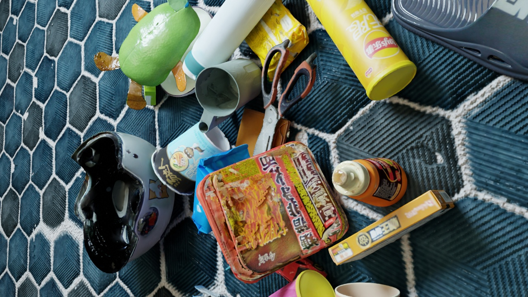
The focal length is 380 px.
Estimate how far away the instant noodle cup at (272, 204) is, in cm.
56.2
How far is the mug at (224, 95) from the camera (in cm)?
66.5
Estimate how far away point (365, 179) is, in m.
0.441
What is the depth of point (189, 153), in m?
0.662
